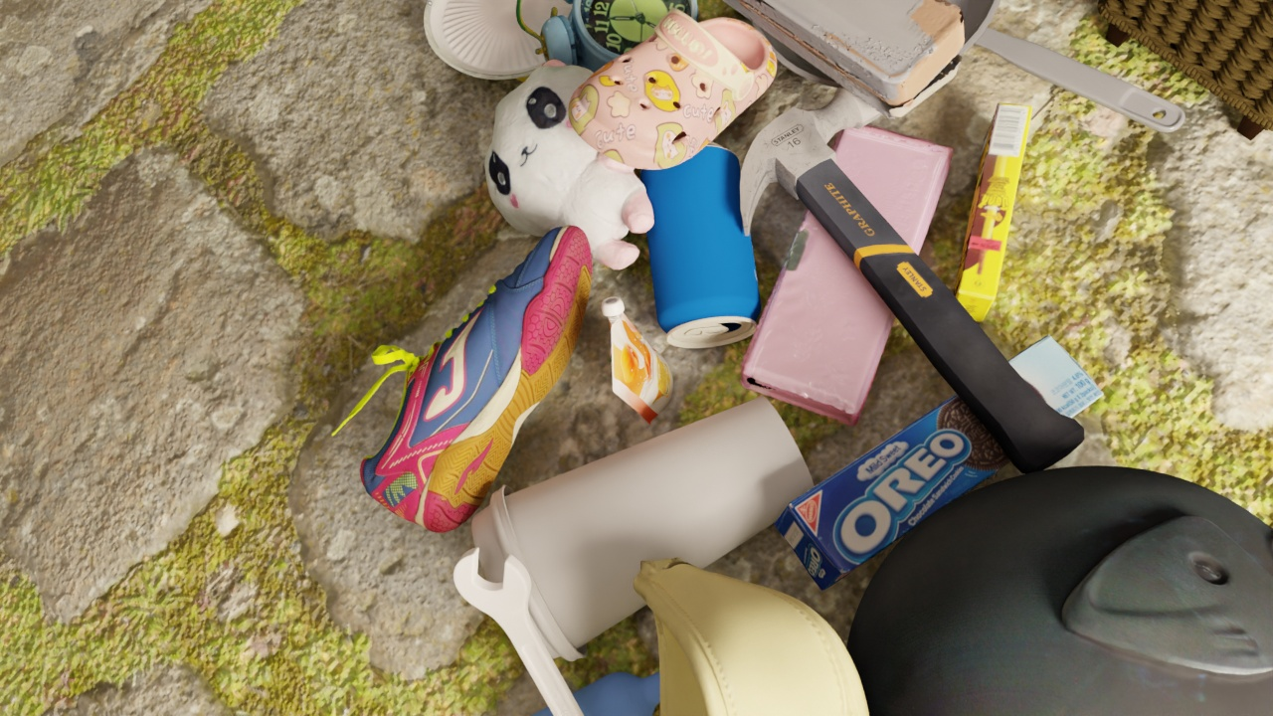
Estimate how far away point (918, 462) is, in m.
0.577
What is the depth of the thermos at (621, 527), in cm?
64.6
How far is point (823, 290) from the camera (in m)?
0.659
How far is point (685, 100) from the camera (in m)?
0.623
